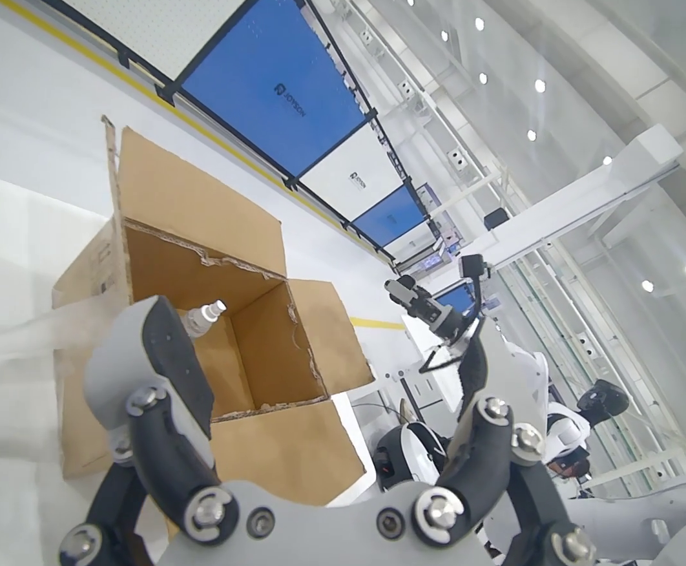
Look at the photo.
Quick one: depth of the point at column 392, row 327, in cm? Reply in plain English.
From the lens, the point at column 392, row 327 is about 389.2 centimeters away.

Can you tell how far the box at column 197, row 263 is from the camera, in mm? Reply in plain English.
The box at column 197, row 263 has a depth from the camera of 427 millimeters.

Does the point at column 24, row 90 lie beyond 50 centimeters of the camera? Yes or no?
Yes

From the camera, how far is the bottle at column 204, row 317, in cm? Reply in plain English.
The distance between the lens and the bottle at column 204, row 317 is 40.1 centimeters.

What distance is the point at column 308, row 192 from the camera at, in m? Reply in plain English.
Seen from the camera, the point at column 308, row 192 lies at a depth of 3.514 meters.

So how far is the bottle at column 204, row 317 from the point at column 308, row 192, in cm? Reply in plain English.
The estimated distance from the point at column 308, row 192 to the bottle at column 204, row 317 is 329.6 centimeters.

